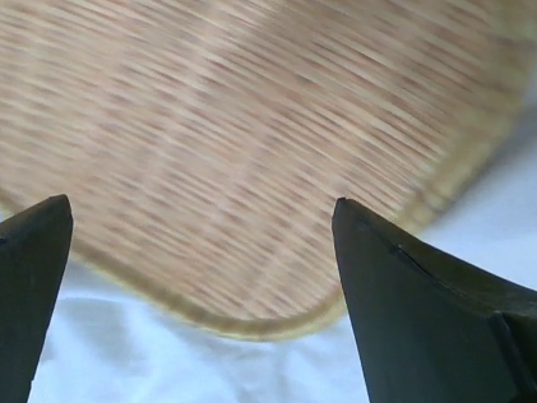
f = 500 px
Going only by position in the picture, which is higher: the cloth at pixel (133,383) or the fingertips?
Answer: the fingertips
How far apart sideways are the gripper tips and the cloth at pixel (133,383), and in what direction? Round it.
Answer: left by 5 centimetres
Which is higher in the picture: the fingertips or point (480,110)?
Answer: point (480,110)
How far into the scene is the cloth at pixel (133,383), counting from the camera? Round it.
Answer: 30 centimetres
